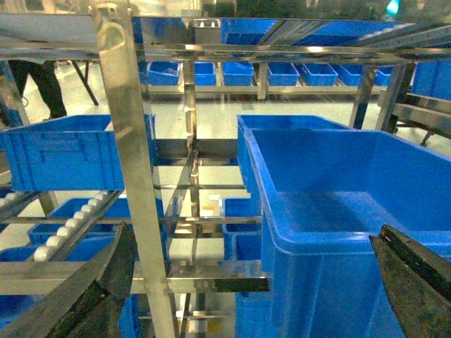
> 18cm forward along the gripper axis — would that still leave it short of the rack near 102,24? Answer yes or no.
Yes
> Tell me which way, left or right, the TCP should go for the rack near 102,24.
Left
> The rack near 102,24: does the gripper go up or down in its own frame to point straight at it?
Up
